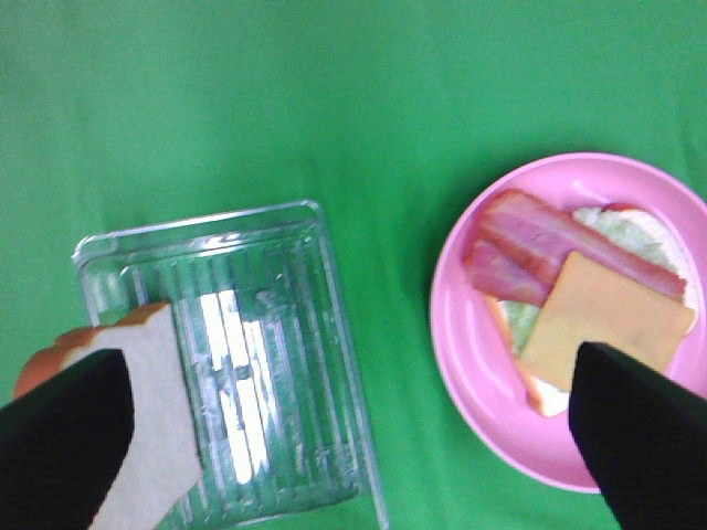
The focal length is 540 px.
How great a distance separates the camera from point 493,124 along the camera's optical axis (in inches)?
14.30

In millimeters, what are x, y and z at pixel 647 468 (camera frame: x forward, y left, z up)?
(95, -51, -39)

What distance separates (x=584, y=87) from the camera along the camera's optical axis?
0.371 meters

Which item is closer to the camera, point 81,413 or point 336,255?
point 81,413

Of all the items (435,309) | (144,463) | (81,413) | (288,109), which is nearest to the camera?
(81,413)

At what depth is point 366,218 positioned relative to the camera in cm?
35.2

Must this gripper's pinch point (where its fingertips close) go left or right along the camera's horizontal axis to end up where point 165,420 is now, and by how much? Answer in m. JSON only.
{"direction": "left", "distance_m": 0.100}

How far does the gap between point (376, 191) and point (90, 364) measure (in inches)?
10.33

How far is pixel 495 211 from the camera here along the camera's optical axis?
0.340 metres

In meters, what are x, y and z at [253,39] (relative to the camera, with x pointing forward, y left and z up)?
(0.348, 0.062, 0.128)

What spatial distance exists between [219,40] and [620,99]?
0.269 meters

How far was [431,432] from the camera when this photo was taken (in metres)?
0.353

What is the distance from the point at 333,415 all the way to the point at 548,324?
5.74 inches

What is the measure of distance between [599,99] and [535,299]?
0.148 metres

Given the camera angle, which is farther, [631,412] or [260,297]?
[260,297]

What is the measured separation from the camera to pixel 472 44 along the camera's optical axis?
1.193 ft

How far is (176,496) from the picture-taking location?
292 millimetres

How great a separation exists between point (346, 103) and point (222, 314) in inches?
6.14

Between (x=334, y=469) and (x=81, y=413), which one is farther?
(x=334, y=469)

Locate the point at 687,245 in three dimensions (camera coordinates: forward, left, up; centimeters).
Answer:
(36.0, -22.0, -0.3)

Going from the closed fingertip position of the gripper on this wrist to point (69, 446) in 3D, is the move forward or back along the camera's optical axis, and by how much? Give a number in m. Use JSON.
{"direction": "back", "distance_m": 0.025}

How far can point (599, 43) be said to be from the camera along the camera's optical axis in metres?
0.373

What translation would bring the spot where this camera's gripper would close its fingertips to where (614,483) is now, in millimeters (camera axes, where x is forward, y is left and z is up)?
(-15, -51, -15)

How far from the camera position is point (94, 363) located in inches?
4.18

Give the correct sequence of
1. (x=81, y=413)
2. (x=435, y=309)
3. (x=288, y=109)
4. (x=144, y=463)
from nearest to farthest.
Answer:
(x=81, y=413) → (x=144, y=463) → (x=435, y=309) → (x=288, y=109)

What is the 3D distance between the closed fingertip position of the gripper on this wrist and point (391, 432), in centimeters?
24.8

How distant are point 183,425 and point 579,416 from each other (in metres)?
0.257
